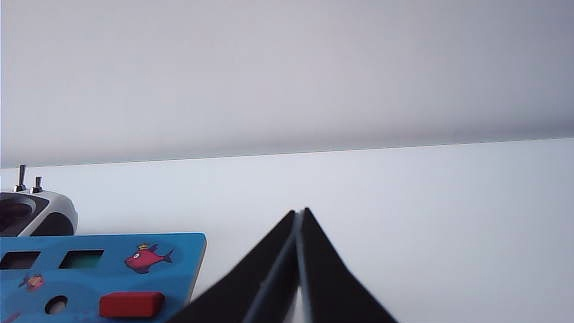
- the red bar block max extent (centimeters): 3.5
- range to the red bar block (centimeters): 26.0
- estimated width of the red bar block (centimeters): 1.4
